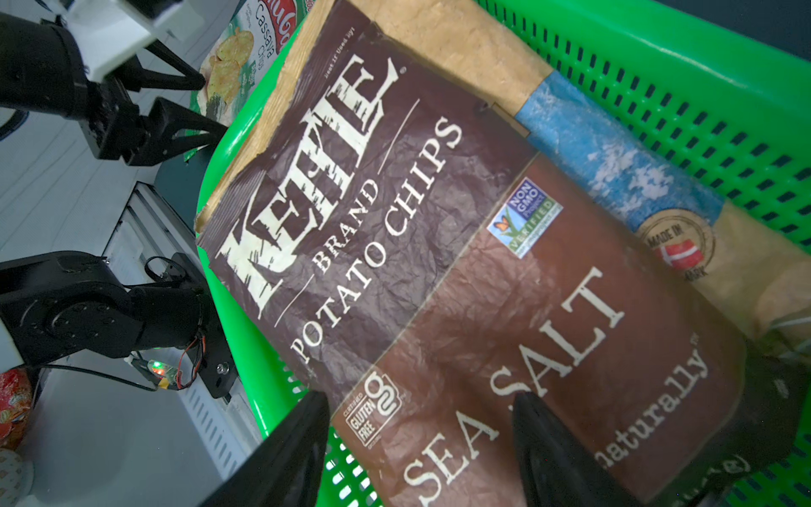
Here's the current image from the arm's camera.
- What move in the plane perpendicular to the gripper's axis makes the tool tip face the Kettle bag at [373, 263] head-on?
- left 21 millimeters, up 19 millimeters
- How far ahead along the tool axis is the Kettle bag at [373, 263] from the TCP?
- about 58 millimeters
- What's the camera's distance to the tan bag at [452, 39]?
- about 145 millimeters
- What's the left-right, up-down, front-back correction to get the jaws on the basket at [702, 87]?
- right 114 millimeters, up 91 millimeters, forward 66 millimeters
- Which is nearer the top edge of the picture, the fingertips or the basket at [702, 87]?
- the basket at [702, 87]
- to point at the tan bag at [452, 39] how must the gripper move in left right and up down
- right 18 millimeters, up 111 millimeters
